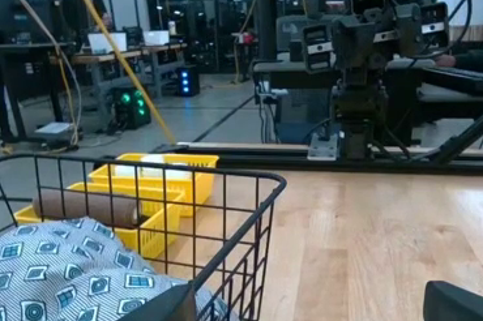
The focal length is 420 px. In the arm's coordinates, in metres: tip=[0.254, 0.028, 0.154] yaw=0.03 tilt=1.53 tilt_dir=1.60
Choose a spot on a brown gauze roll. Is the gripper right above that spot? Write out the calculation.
Brown gauze roll: pixel (62, 206)
Spot straight below the gripper: below the image
Error right in the image ≈ -0.236 m
Error up in the image ≈ 0.324 m
Image right, in the arm's axes = (cos(yaw), sin(yaw)) = (cos(0.03), sin(0.03)) = (1.000, 0.030)
Image up, in the arm's axes = (-sin(yaw), cos(yaw)) = (-0.030, 1.000)
Move = error right × image right + error up × image up = -0.236 × (1.000, 0.030) + 0.324 × (-0.030, 1.000) = (-0.246, 0.317) m
Target = tip + move = (0.254, 0.028) + (-0.246, 0.317) = (0.008, 0.345) m
Length of the move = √((-0.246)² + 0.317²) = 0.401 m
Lined up (within 0.02 m)? 0.401 ≥ 0.02, so no
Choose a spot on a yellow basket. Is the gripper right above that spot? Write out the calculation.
Yellow basket: pixel (152, 229)
Spot straight below the gripper: below the image
Error right in the image ≈ -0.143 m
Error up in the image ≈ 0.323 m
Image right, in the arm's axes = (cos(yaw), sin(yaw)) = (cos(0.03), sin(0.03)) = (1.000, 0.030)
Image up, in the arm's axes = (-sin(yaw), cos(yaw)) = (-0.030, 1.000)
Move = error right × image right + error up × image up = -0.143 × (1.000, 0.030) + 0.323 × (-0.030, 1.000) = (-0.153, 0.319) m
Target = tip + move = (0.254, 0.028) + (-0.153, 0.319) = (0.101, 0.347) m
Length of the move = √((-0.153)² + 0.319²) = 0.354 m
Lined up (within 0.02 m)? 0.354 ≥ 0.02, so no
